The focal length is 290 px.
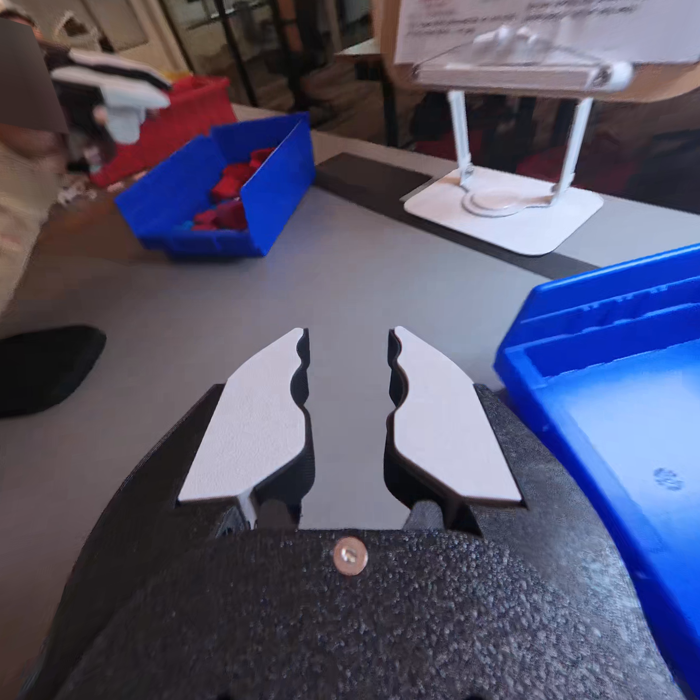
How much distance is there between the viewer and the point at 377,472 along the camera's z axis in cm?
23.1

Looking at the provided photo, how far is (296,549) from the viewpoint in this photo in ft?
0.165

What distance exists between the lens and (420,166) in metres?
0.540

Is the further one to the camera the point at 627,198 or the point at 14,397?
the point at 627,198

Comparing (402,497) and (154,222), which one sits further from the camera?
(154,222)

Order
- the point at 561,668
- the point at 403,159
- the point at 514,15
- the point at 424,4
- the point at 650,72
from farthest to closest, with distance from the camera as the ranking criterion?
the point at 403,159 > the point at 424,4 > the point at 514,15 > the point at 650,72 > the point at 561,668

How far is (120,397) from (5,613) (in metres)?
0.177

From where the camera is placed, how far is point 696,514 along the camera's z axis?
0.183 meters

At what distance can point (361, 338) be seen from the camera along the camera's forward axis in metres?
0.317

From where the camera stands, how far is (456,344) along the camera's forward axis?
0.292 meters

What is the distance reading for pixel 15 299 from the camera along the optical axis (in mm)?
494

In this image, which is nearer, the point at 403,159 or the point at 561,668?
the point at 561,668

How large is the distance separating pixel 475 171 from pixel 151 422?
0.577 meters

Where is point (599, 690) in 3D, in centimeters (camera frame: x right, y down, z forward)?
(3.2, 4.3, 3.7)

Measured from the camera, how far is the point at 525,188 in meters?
0.426

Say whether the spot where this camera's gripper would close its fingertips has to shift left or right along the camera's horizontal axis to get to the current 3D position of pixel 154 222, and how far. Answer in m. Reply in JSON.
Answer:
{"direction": "left", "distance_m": 0.313}

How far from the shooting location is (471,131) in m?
1.793

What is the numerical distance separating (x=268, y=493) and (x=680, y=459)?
283 millimetres

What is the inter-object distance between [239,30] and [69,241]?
549.1cm

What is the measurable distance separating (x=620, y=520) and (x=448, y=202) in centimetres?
42.6

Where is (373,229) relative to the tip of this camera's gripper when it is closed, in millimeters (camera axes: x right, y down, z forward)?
(36, -172, 298)

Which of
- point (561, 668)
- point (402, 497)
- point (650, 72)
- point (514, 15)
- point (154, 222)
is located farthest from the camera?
point (154, 222)

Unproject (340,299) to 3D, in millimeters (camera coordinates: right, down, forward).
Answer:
(-12, -62, 360)

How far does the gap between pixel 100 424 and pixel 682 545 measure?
18.80 inches

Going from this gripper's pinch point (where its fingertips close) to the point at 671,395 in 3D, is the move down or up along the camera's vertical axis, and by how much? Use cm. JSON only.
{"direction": "down", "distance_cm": 4.4}

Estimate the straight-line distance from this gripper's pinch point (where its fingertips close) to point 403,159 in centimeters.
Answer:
57.1

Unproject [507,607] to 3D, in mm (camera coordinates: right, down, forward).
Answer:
(24, 38, 44)
